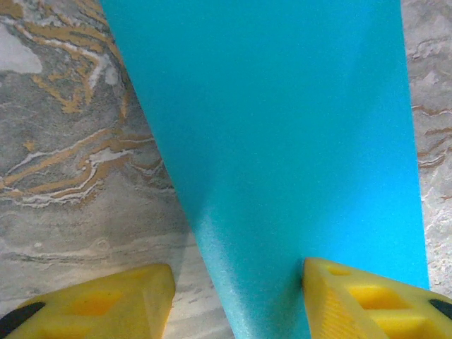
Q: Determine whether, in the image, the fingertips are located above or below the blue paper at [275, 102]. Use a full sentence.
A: The fingertips appear below the blue paper at [275, 102] in the image.
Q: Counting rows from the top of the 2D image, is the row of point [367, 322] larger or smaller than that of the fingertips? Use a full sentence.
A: The row number is larger for point [367, 322].
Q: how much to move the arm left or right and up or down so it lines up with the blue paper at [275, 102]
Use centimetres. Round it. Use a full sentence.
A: To line the gripper up with the blue paper at [275, 102], it should move 1 centimetre to the right and 5 centimetres up.
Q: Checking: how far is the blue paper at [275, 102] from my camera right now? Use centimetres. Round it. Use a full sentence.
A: The camera sees the blue paper at [275, 102] at a depth of 9 centimetres.
